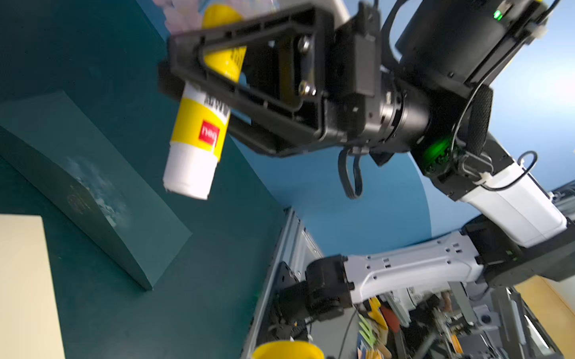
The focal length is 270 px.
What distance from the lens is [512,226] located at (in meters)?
0.312

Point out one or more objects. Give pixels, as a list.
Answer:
- pale label band [195,125]

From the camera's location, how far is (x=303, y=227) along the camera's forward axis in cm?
70.9

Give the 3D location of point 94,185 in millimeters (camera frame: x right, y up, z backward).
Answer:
(-213, -8, -296)

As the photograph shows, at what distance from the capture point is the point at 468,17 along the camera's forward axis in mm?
183

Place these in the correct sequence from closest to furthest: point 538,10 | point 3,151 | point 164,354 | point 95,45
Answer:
point 538,10
point 3,151
point 164,354
point 95,45

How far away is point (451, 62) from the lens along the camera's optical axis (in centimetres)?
19.4

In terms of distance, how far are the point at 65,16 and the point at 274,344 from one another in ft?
1.575

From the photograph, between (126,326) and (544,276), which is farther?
(544,276)

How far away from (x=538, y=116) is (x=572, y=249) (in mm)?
349

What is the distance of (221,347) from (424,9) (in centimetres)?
39.4

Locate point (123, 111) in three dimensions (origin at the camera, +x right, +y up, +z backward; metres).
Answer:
(-0.229, 0.086, -0.383)

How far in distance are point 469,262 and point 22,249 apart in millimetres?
532

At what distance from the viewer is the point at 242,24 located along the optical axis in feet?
0.459

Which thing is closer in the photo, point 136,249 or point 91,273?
point 91,273

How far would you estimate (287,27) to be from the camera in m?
0.147

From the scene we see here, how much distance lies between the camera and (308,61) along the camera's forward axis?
0.152 m

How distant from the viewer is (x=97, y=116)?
1.129ft
